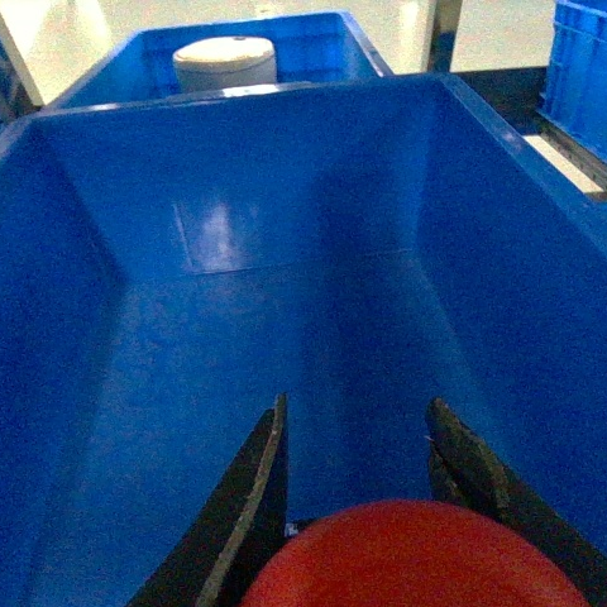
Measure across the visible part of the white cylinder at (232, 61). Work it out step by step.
Actual size ≈ 14.0 cm
Edges: (175, 68), (274, 56)
Apparent size = √((274 − 175)² + (68 − 56)²) = 100 px
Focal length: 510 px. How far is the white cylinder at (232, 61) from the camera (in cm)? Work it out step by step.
Distance = focal length × actual size / apparent size = 510 × 14.0 / 100 = 71.4 cm
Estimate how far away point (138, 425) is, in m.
0.391
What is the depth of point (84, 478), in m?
0.360
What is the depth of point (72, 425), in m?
0.385
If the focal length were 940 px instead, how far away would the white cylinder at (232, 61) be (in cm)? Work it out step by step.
Distance = focal length × actual size / apparent size = 940 × 14.0 / 100 = 131.6 cm
